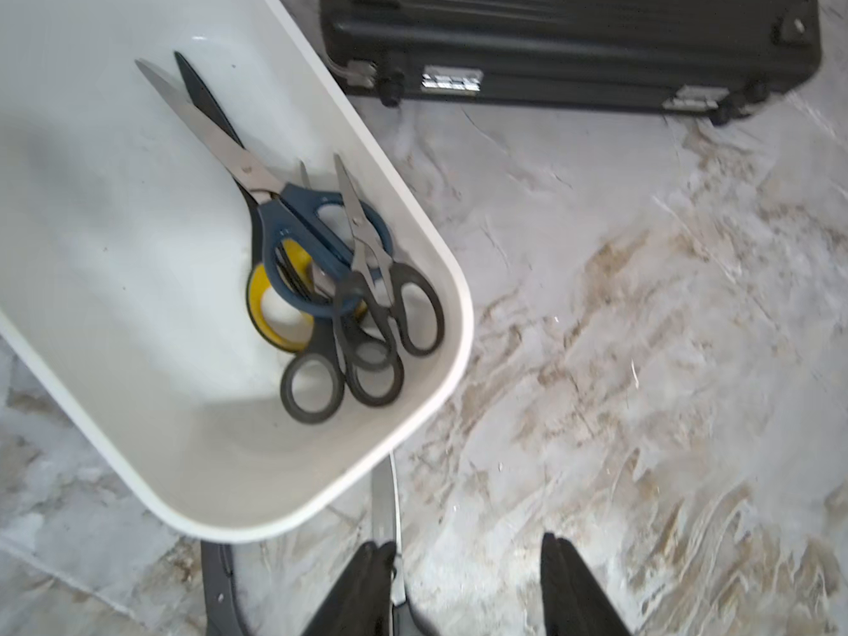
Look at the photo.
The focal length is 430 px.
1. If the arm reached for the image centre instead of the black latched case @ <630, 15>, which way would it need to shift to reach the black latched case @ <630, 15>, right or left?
right
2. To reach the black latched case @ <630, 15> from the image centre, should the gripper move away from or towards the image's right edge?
towards
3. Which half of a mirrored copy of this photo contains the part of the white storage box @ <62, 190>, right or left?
right
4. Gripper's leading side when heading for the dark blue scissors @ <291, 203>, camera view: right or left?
left
